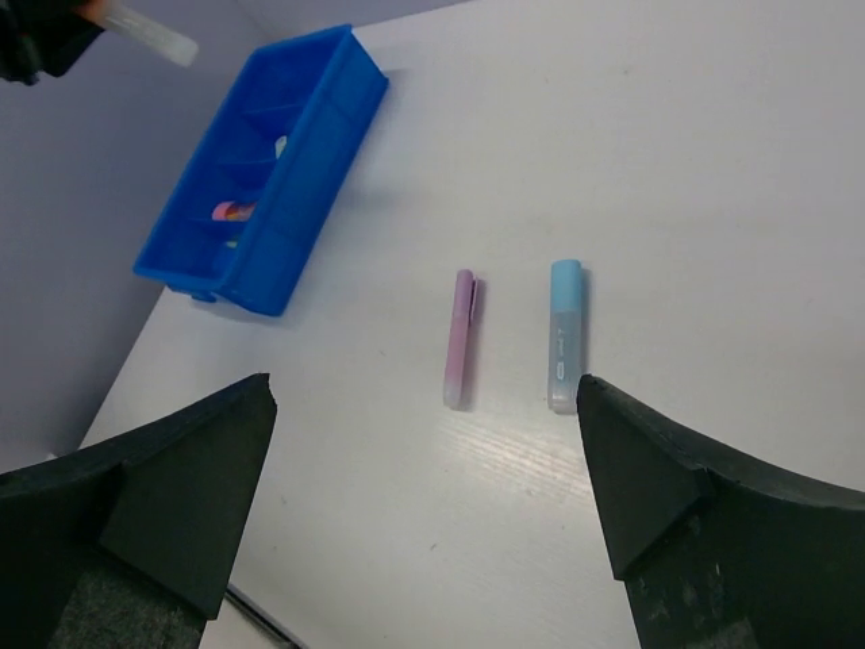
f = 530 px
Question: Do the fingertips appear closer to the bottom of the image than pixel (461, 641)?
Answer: No.

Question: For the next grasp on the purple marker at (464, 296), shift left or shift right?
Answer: Right.

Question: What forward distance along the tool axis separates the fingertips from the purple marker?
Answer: 22.0 centimeters.

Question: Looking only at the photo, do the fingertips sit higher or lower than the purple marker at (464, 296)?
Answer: Lower.

